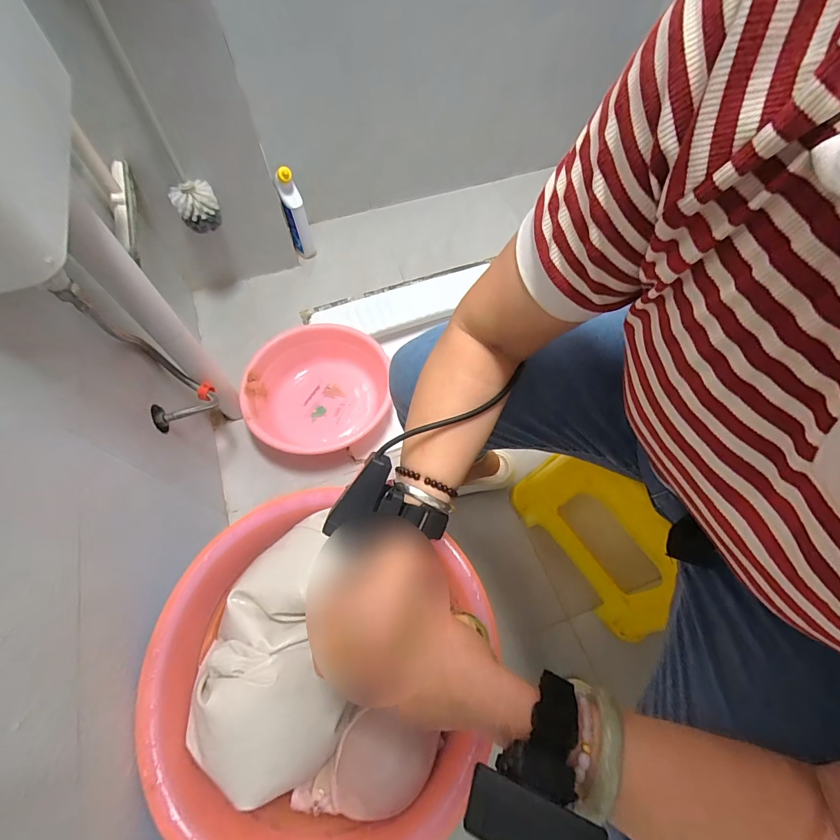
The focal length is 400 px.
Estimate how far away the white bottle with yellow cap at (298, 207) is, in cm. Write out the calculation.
Endpoints: (280, 166), (308, 258)
True span ≈ 23.9 cm
Apparent span = √((308 - 280)² + (258 - 166)²) = 96 px
Distance = focal length · true span / apparent span = 400 · 23.9 / 96 = 99.6 cm
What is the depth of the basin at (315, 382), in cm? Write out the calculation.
Endpoints: (239, 395), (390, 396)
True span ≈ 32.3 cm
Apparent span = √((390 - 239)² + (396 - 395)²) = 151 px
Distance = focal length · true span / apparent span = 400 · 32.3 / 151 = 85.6 cm
